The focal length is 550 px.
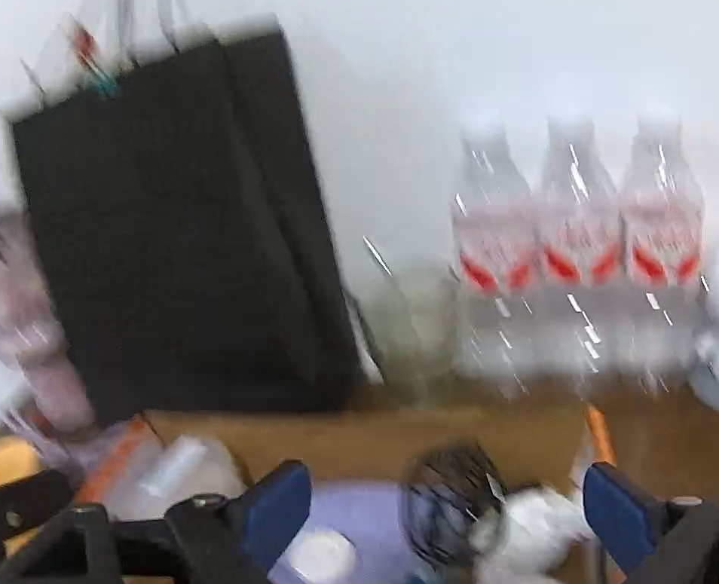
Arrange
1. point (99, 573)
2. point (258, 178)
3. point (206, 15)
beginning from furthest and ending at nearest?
1. point (206, 15)
2. point (258, 178)
3. point (99, 573)

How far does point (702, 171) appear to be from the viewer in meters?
0.370

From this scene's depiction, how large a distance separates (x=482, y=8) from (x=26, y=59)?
1.545ft

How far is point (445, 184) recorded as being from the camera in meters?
0.443

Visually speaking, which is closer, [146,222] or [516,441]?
[516,441]

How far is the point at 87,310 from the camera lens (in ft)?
1.524

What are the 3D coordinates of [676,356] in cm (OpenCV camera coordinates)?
(26.4, 5.1, 41.5)

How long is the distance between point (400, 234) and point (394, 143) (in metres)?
0.079

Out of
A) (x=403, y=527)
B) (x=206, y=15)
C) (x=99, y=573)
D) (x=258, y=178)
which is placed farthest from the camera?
(x=206, y=15)

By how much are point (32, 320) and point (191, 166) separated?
277mm

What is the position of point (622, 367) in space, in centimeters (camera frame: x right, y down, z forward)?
(22.6, 6.3, 44.2)

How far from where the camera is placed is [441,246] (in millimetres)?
469

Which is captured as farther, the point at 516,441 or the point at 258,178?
the point at 258,178

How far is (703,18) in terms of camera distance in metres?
0.318

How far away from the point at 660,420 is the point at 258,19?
0.459 meters

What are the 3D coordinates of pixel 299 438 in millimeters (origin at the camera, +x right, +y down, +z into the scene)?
(-43, 101, 379)

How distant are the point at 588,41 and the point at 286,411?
1.199ft

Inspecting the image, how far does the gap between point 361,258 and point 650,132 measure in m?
0.262

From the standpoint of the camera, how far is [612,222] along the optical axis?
0.367 m

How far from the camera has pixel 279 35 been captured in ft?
1.324

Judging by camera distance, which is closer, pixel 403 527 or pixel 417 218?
pixel 403 527

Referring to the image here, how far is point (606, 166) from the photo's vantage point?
37.9cm

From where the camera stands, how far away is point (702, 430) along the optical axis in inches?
14.27
